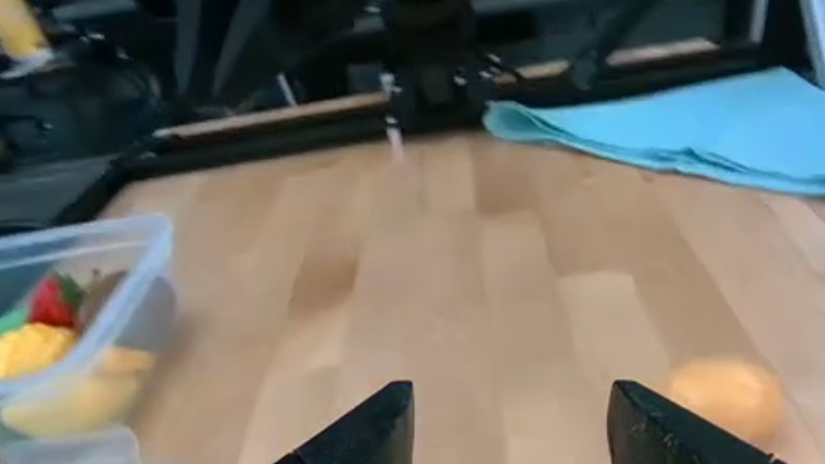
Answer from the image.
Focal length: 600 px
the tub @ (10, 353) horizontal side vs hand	Left
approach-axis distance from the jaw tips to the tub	8.3 inches
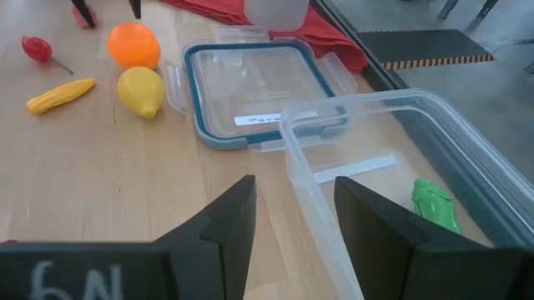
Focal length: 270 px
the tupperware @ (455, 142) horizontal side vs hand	Right
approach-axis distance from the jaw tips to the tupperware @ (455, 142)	5.4 inches
